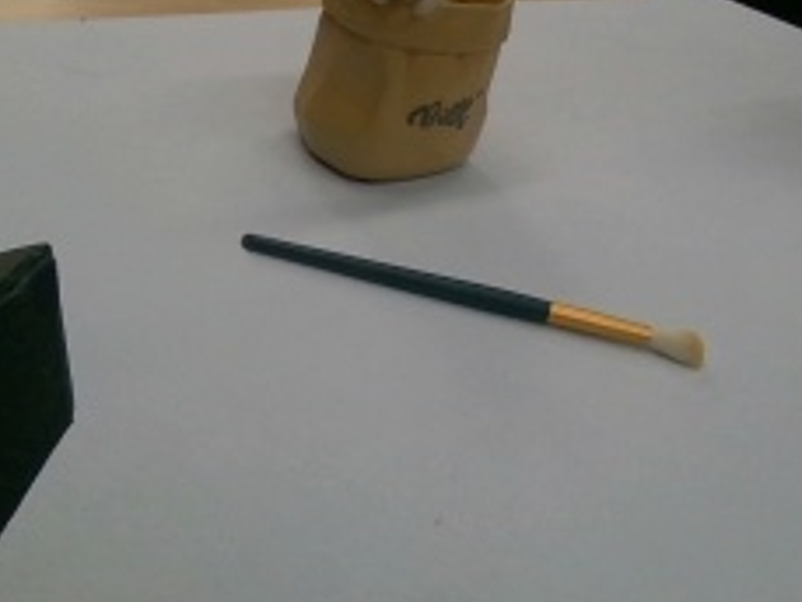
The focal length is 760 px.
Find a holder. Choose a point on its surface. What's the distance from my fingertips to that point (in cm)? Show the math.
Where the fingertips would meet: pixel (428, 309), depth ≈ 11.4 cm
Holder: pixel (404, 85), depth ≈ 29.6 cm
Ahead = object depth - fingertip depth = 29.6 - 11.4 = 18.2 cm
Right of the fingertips ≈ 0.6 cm
Down from the fingertips ≈ -7.5 cm
Straight-line distance = sqrt(ahead^2 + right^2 + down^2) = sqrt(18.2^2 + 0.6^2 + (-7.5)^2) = 19.7 cm
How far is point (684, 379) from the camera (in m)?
0.25
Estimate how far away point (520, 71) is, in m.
0.47
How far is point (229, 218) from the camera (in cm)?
28.4
